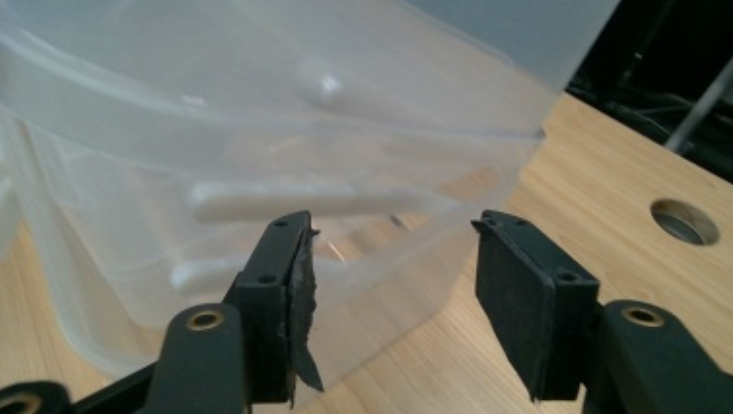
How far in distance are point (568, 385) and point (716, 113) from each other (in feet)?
6.979

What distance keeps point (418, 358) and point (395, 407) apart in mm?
29

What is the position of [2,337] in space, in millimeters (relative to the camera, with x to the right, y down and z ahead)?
(-188, 67, 213)

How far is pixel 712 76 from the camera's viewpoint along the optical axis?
166.7 cm

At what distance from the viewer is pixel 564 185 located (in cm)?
34.4

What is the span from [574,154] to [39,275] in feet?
1.335

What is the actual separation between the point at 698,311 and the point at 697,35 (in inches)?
73.51

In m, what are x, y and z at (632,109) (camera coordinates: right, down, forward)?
(1.072, -0.391, 1.711)

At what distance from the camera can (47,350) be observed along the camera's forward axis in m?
0.211

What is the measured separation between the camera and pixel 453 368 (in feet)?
0.744

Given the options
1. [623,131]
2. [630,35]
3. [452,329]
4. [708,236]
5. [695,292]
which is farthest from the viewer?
[630,35]

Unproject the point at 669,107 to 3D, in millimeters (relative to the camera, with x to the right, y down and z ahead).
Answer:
(1235, -403, 1731)

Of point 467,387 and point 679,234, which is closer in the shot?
point 467,387

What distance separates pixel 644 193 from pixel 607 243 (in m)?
0.079

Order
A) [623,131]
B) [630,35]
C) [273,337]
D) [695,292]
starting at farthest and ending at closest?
[630,35] → [623,131] → [695,292] → [273,337]

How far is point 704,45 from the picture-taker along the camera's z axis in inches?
64.17

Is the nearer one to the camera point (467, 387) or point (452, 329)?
point (467, 387)

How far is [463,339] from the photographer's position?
239 millimetres

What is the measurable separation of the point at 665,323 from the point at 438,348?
179mm

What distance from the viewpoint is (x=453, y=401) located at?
0.214 metres

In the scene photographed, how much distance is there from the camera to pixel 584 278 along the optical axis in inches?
2.83

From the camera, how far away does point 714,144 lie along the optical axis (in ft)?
5.214

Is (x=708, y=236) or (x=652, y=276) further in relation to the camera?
(x=708, y=236)
